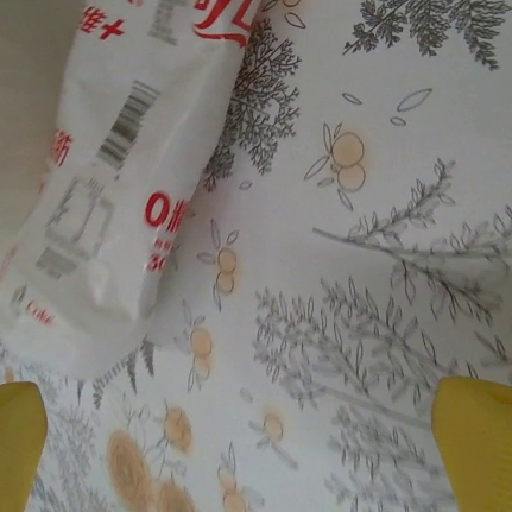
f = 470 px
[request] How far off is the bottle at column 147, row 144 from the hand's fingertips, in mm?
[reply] 92
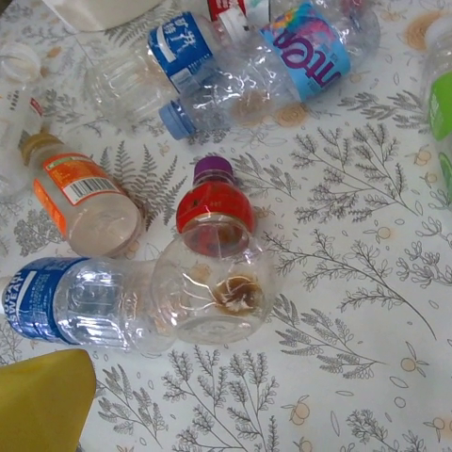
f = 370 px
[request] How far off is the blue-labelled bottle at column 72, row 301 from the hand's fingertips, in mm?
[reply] 203
